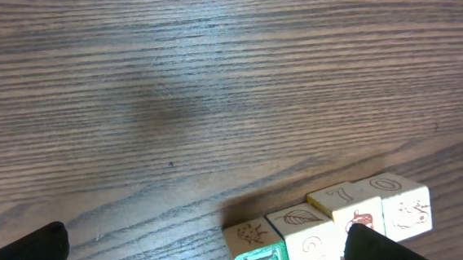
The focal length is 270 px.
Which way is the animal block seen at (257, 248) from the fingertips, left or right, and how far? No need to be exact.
3 centimetres right.
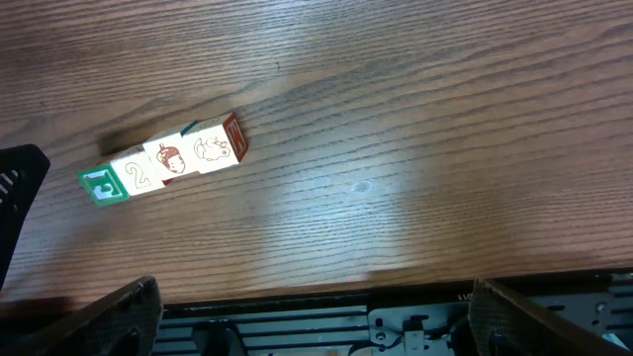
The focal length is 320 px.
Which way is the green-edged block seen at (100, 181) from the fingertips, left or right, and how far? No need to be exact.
16 centimetres left.
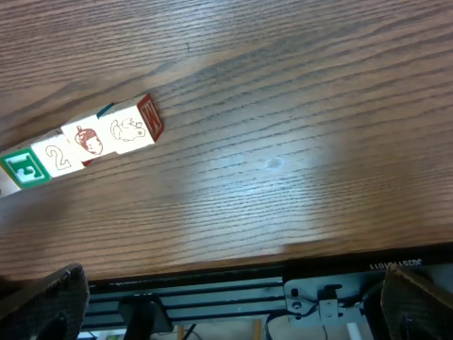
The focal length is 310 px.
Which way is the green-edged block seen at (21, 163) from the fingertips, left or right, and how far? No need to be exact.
16 centimetres left.
